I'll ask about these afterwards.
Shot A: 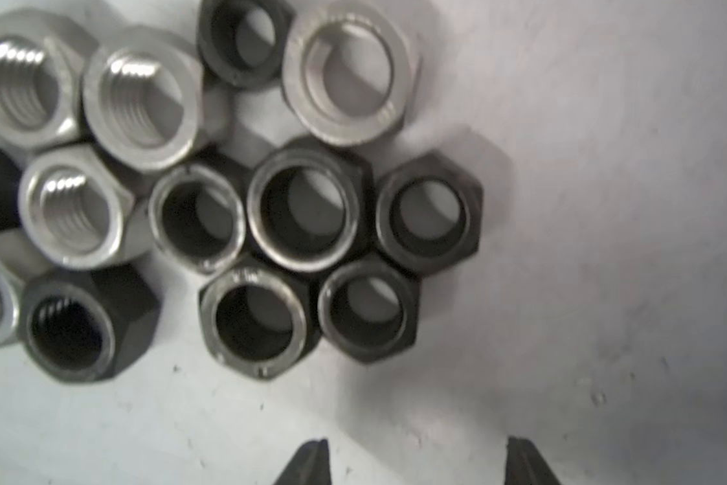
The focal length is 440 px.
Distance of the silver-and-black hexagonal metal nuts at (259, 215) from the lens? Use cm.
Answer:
8.5 centimeters.
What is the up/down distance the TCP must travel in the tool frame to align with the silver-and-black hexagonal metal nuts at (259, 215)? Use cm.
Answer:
5.0 centimeters up.
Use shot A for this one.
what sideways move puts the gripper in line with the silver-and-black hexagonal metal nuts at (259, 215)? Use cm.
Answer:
3.3 centimeters left.
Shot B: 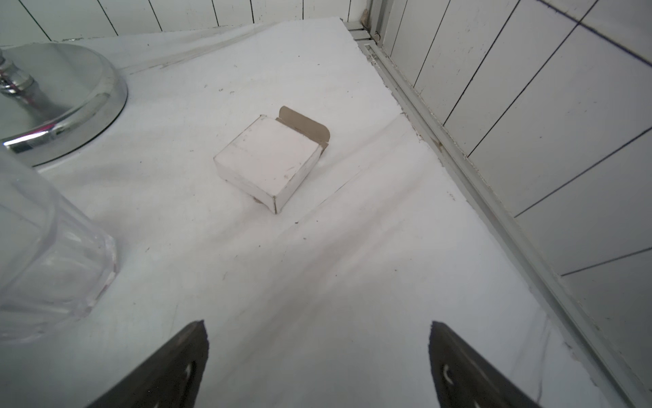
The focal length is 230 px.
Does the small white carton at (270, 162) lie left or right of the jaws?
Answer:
Left.
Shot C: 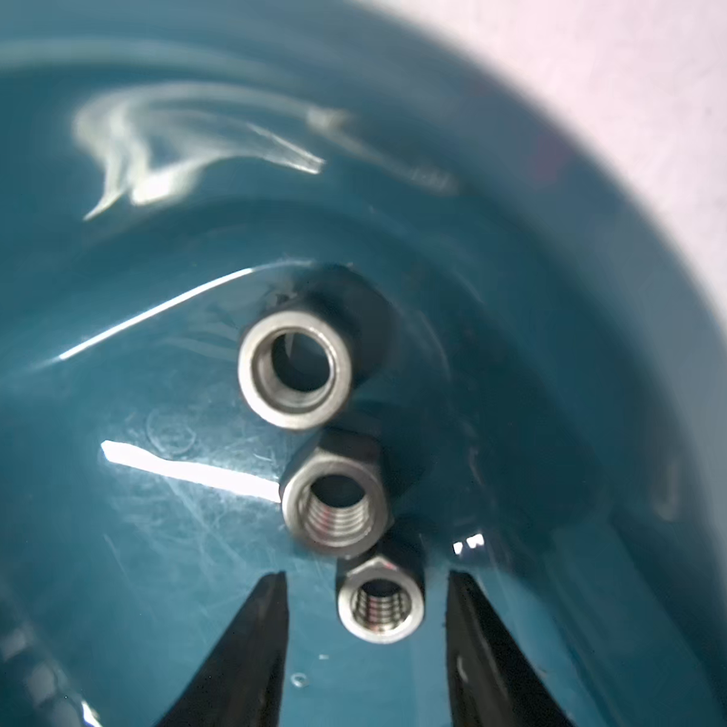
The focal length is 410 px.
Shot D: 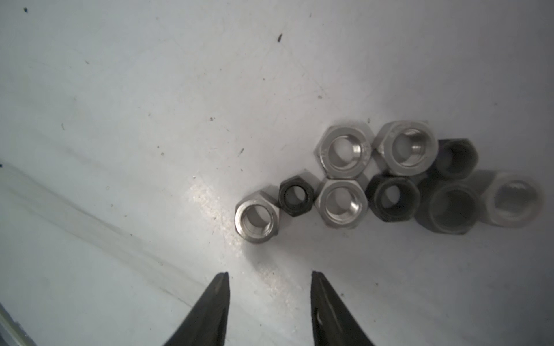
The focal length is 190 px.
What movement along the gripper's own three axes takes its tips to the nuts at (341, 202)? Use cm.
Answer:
3.6 centimeters right, 2.8 centimeters up and 2.5 centimeters forward.
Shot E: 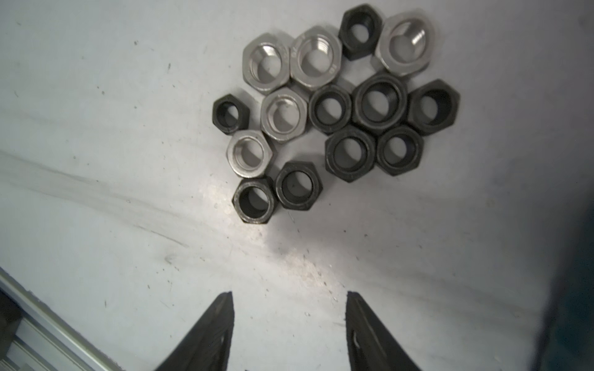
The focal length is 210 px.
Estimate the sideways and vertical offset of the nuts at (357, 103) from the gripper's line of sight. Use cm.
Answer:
3.0 centimeters right and 7.6 centimeters up.
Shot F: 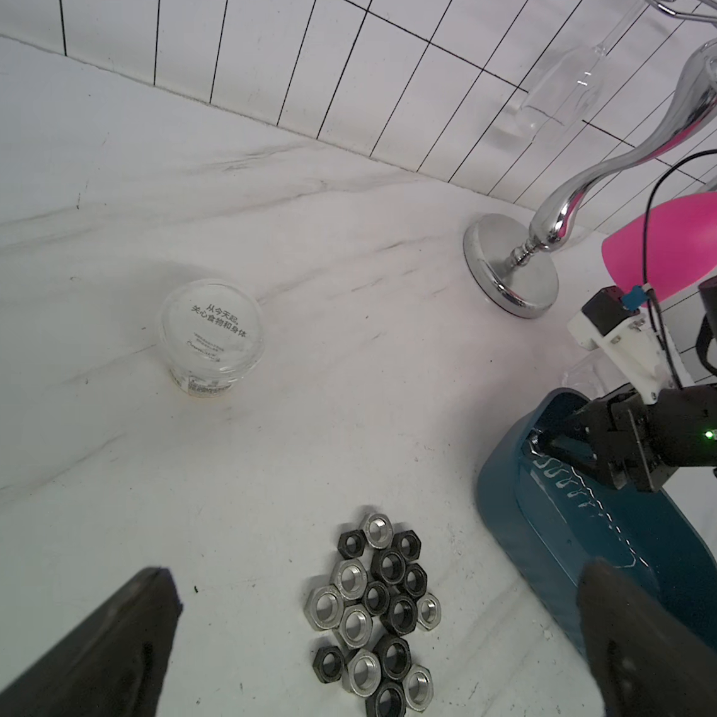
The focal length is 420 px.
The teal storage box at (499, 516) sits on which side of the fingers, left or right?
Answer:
Right.
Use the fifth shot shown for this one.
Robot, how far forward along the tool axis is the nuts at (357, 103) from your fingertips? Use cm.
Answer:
4.2 centimeters.
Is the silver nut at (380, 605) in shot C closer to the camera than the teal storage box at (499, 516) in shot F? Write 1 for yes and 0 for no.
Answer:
1
